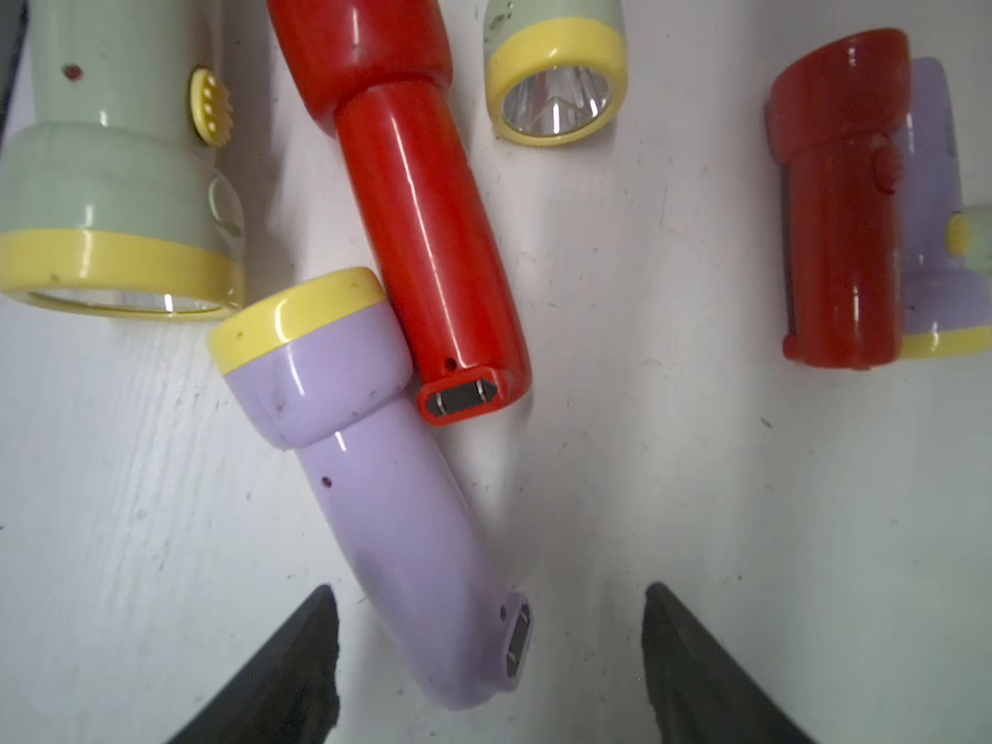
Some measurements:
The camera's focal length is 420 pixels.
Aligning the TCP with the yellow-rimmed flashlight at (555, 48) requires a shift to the right.
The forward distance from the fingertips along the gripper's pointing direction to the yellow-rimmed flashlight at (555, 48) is eighty-one millimetres.
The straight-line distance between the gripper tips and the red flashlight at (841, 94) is two hundred eight millimetres.
